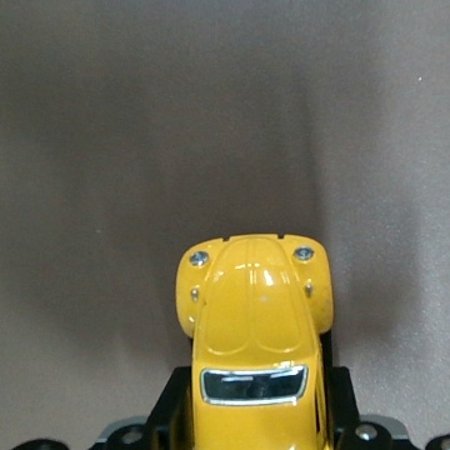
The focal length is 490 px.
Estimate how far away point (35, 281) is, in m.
0.158
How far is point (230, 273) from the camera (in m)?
0.134
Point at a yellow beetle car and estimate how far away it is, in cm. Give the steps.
Location: (254, 291)
Edges: (192, 375), (322, 371)
Size in the image = √((322 - 192)² + (375 - 371)²) = 130 px
True size ≈ 3.4 cm
Distance from the camera = focal length · true size / size in the image = 490 · 3.4 / 130 = 12.8 cm
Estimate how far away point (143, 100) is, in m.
0.150
